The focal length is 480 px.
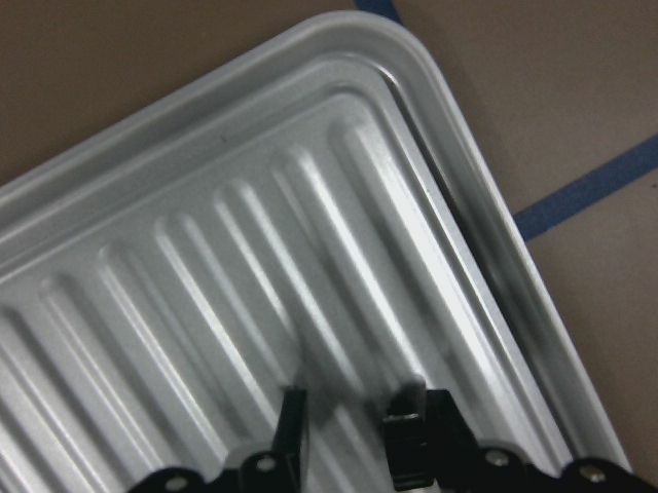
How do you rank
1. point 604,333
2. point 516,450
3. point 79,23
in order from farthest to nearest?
point 604,333, point 79,23, point 516,450

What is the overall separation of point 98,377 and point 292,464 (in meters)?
0.073

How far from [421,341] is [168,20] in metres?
0.127

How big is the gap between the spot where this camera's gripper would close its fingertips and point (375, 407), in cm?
0.5

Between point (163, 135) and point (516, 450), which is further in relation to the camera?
point (163, 135)

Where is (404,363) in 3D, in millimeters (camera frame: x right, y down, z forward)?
(24, 39, 159)

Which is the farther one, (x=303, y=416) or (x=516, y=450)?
(x=303, y=416)

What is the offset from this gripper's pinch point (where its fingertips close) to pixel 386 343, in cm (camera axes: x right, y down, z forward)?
(0.6, -2.6, -0.2)

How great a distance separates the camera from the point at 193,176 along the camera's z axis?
0.146m

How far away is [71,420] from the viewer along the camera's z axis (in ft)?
0.502

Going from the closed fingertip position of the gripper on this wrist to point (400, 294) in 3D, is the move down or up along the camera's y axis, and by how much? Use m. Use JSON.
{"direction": "up", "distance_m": 0.042}

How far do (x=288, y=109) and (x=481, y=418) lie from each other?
0.121m

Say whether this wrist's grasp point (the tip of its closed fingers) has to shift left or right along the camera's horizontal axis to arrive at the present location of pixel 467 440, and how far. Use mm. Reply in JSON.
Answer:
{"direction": "right", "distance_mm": 24}

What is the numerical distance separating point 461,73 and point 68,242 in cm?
13.2

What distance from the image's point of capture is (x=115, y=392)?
0.153 metres

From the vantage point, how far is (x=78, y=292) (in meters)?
0.148

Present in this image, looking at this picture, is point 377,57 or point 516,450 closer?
point 516,450

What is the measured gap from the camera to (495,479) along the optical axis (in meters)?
0.105

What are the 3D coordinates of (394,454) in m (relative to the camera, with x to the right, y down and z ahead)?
(0.019, 0.063, 0.145)

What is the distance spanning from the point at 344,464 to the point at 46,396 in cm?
9.9

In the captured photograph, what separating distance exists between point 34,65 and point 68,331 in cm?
8.1

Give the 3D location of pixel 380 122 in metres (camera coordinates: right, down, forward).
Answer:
(0.015, -0.038, 0.148)

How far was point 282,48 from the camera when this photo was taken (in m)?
0.135

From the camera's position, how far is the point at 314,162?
0.148 meters

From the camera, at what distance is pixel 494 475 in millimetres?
106

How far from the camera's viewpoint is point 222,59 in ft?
0.474

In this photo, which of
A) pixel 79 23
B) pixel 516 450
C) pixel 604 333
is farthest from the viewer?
pixel 604 333
